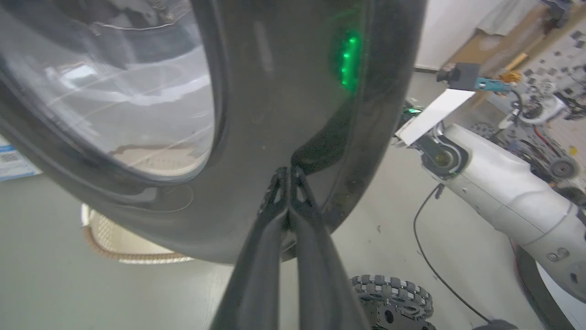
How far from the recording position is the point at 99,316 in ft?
1.343

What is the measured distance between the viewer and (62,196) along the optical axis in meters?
0.485

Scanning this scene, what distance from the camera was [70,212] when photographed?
0.476 m

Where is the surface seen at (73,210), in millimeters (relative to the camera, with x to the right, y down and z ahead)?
(-487, 113, 480)

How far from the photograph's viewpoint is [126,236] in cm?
49.1

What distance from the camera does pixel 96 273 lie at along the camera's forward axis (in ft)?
1.452

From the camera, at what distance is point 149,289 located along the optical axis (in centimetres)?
46.8

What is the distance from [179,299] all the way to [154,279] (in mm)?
70

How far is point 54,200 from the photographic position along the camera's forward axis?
1.552 feet

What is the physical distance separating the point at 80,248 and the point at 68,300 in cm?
10.0

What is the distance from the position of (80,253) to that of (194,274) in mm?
237

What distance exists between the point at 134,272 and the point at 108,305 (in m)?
0.071

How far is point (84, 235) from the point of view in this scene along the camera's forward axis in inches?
18.32

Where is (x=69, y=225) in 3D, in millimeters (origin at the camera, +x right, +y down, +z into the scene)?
(-480, 142, 463)

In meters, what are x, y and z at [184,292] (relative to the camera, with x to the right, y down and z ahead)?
(-0.239, 0.296, 0.492)

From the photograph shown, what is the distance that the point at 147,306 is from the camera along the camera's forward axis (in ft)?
1.479
